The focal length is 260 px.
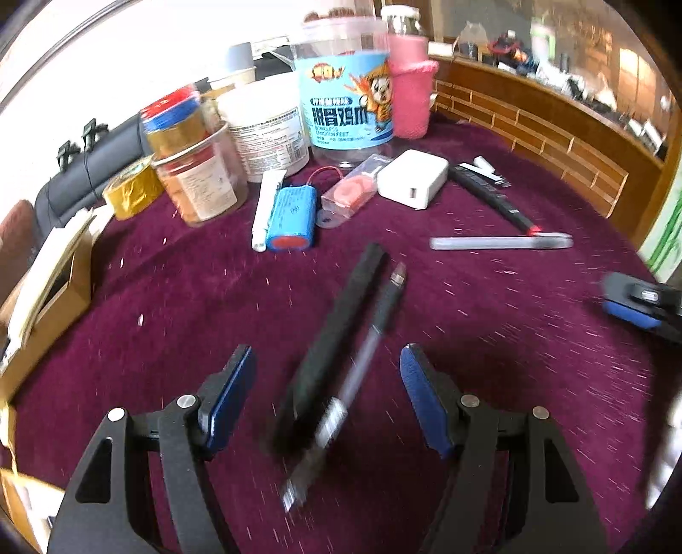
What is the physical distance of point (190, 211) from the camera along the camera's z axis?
22.5cm

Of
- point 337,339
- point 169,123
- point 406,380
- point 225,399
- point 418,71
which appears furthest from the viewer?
point 418,71

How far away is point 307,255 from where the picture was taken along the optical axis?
193 mm

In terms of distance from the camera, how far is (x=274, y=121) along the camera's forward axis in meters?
0.216

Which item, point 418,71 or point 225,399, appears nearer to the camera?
point 225,399

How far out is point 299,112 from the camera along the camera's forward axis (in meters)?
0.228

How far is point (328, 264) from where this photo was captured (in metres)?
0.185

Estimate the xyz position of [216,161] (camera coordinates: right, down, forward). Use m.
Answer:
(-0.100, -0.107, 0.205)

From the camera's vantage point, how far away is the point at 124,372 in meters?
0.147

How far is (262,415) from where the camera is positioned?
0.127 m

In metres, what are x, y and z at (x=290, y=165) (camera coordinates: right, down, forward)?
(-0.040, -0.122, 0.257)

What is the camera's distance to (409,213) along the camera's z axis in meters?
0.208

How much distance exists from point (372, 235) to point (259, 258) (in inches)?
3.48

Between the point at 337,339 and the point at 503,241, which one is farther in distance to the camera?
the point at 503,241

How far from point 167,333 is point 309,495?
14.5 centimetres

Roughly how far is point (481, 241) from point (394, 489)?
17.4cm

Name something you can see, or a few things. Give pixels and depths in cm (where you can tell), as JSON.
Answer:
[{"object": "blue battery pack", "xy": [294, 217], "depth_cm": 19.8}, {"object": "clear grip", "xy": [362, 362]}, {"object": "marker", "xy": [490, 198], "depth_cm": 19.8}, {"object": "white tube", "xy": [267, 204], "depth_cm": 21.6}, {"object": "pink-sleeved bottle", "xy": [408, 93], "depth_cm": 23.8}, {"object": "cardboard box", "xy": [47, 290]}]

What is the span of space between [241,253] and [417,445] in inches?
7.19
